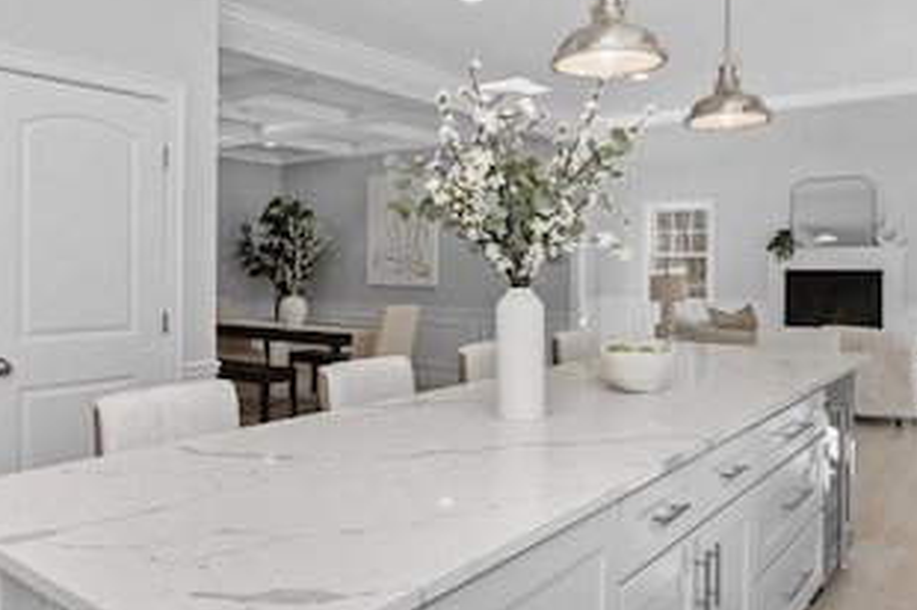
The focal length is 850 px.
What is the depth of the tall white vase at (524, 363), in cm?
224.2
